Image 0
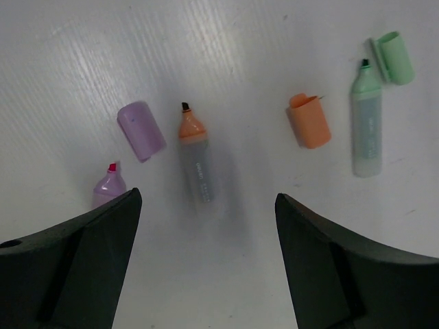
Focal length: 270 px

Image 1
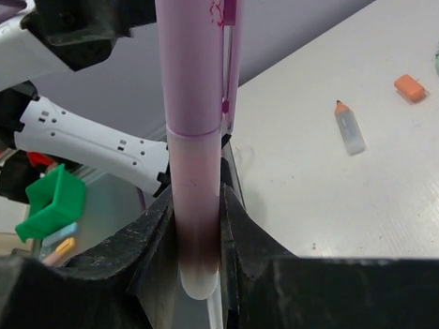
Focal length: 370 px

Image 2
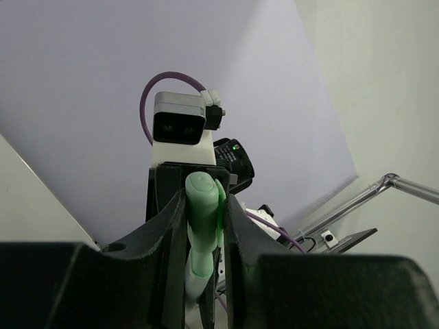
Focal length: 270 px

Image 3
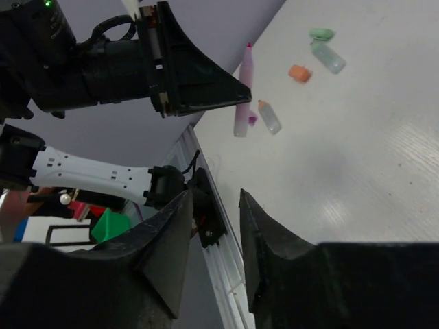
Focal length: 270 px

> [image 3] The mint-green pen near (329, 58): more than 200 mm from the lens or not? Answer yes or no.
yes
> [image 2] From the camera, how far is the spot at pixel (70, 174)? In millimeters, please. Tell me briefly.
Somewhere near 771 mm.
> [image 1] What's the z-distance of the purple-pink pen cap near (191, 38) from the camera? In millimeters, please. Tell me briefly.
Depth: 83 mm.
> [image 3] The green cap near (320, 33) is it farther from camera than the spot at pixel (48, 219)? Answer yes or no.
no
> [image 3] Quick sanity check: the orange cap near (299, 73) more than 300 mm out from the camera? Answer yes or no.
yes
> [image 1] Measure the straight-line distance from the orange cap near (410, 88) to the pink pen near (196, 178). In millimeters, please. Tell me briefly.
Best guess: 501 mm.
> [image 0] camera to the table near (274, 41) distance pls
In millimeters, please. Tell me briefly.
Roughly 208 mm.
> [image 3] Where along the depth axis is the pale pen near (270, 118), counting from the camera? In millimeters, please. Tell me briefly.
538 mm.
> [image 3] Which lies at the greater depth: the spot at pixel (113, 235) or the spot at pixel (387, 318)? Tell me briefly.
Looks like the spot at pixel (113, 235).
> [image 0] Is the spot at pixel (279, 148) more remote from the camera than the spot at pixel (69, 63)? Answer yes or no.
yes
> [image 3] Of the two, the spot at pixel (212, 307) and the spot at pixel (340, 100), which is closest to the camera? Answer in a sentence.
That would be the spot at pixel (340, 100).
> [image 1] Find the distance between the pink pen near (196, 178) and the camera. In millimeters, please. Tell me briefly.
109 mm.
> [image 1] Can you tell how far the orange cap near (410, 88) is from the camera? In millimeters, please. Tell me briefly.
About 513 mm from the camera.
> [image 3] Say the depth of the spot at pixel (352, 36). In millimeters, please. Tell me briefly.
Roughly 454 mm from the viewpoint.
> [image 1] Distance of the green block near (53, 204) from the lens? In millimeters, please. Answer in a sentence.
The depth is 792 mm.
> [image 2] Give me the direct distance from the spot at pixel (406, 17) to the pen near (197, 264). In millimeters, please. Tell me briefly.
1214 mm or so.
